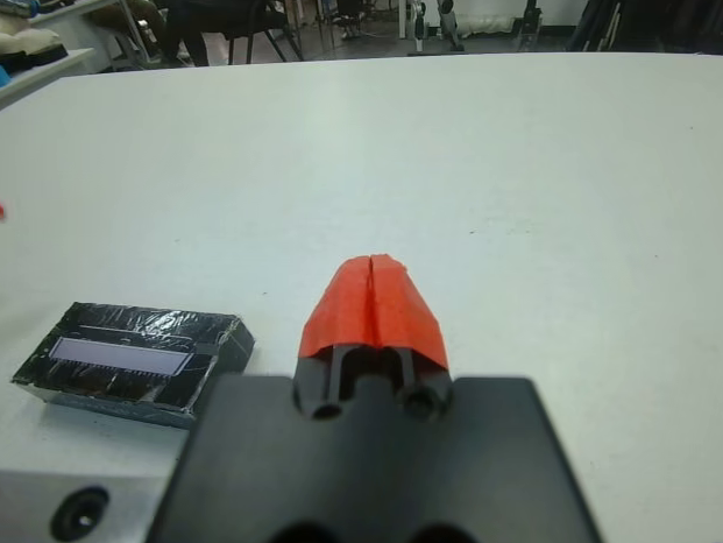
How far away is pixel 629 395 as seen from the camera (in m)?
0.154

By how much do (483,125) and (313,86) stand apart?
26.1 cm

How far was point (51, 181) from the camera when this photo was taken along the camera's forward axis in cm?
39.3

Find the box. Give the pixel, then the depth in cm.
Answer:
[132,355], 17.8 cm

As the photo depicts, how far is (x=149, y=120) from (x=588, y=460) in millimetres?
591

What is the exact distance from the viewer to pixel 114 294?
247mm

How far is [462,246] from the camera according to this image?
0.240 m

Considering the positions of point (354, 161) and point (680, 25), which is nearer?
point (354, 161)

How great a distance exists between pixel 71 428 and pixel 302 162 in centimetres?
27.4

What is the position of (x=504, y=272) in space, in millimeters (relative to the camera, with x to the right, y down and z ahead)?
(90, 0, 218)

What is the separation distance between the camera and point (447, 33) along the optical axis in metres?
2.711

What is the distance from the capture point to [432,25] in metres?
2.810

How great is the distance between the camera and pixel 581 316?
7.41 inches

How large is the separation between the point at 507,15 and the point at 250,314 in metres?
3.391

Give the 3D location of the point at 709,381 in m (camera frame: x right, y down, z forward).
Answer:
(0.164, 0.052, 0.154)

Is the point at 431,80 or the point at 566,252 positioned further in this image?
the point at 431,80

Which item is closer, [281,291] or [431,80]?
[281,291]

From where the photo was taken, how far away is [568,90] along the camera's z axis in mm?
402
